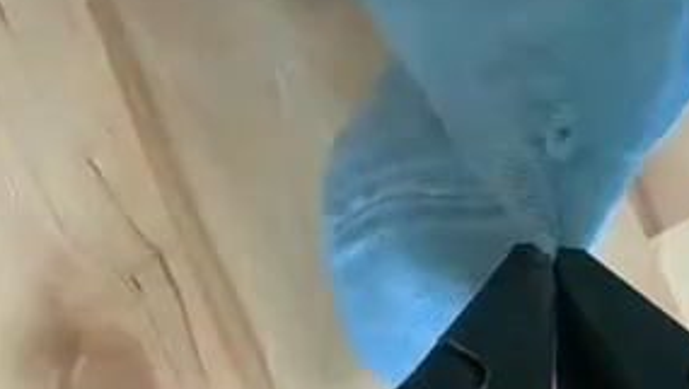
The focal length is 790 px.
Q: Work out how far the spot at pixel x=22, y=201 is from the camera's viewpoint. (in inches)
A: 6.5 inches
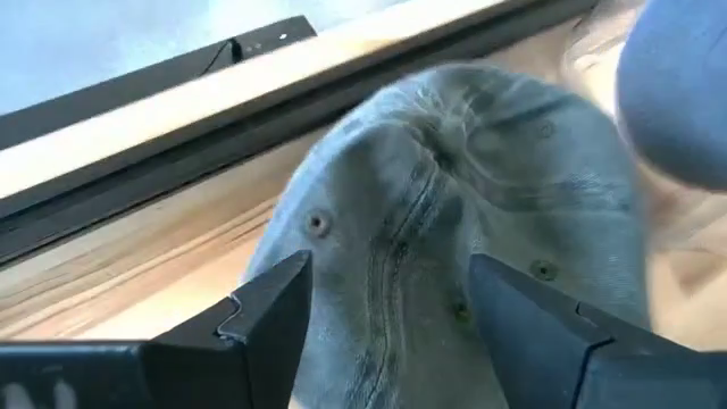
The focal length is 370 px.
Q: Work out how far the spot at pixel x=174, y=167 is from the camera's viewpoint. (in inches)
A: 6.4 inches
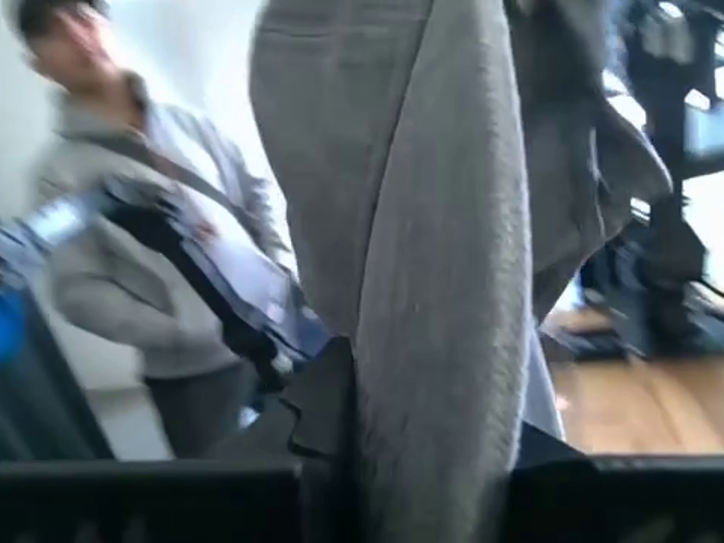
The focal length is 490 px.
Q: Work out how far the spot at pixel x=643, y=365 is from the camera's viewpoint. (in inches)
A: 26.7 inches
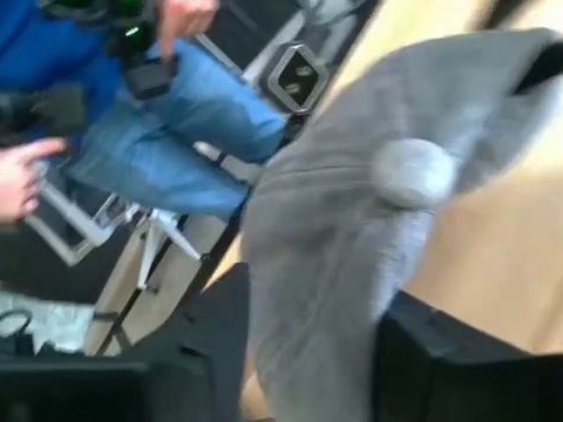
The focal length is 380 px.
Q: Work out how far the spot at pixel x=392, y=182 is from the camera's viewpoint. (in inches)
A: 3.6 inches
